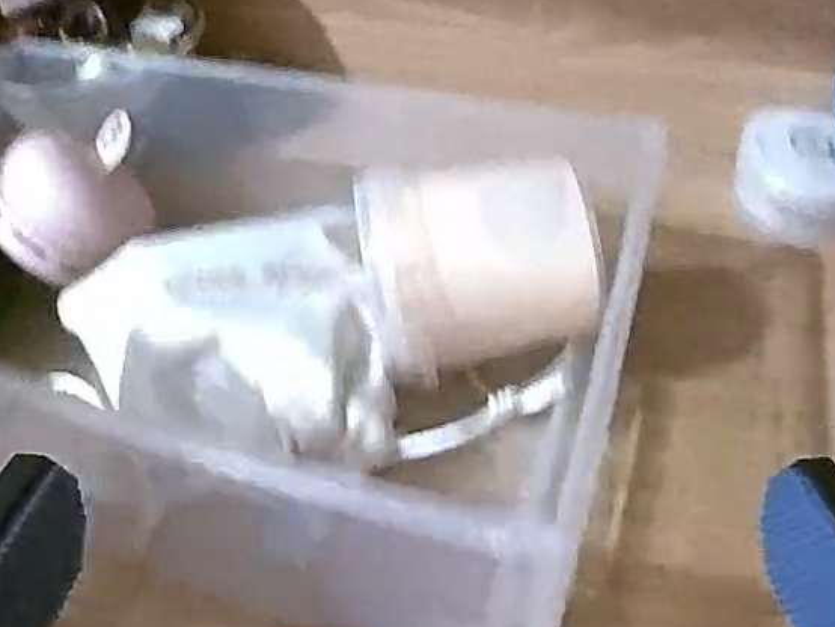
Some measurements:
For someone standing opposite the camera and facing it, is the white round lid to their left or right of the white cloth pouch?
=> Left.
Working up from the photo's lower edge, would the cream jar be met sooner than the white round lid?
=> Yes.
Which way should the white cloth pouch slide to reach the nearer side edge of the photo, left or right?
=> Left.
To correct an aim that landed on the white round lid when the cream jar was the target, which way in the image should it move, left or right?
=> Left.
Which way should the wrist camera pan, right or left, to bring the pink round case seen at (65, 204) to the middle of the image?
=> Left.
